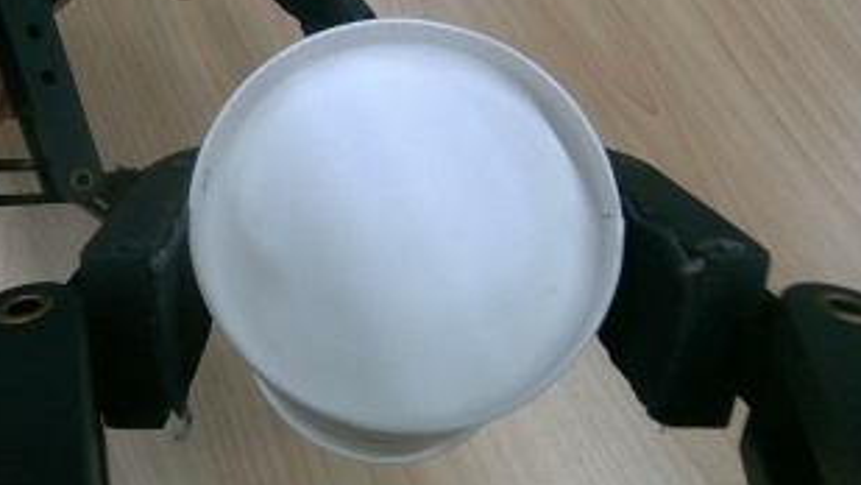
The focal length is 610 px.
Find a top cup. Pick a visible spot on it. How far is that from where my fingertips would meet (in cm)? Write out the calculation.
Where the fingertips would meet: pixel (392, 190), depth ≈ 11.2 cm
Top cup: pixel (408, 227), depth ≈ 7.8 cm
Forward = object depth - fingertip depth = 7.8 - 11.2 = -3.4 cm
Right of the fingertips ≈ -0.1 cm
Down from the fingertips ≈ 0.3 cm
Total distance = √(forward² + right² + down²) = √((-3.4)² + (-0.1)² + 0.3²) = 3.4 cm
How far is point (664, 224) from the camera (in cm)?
7.5
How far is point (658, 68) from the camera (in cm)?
28.5
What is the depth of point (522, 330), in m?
0.073
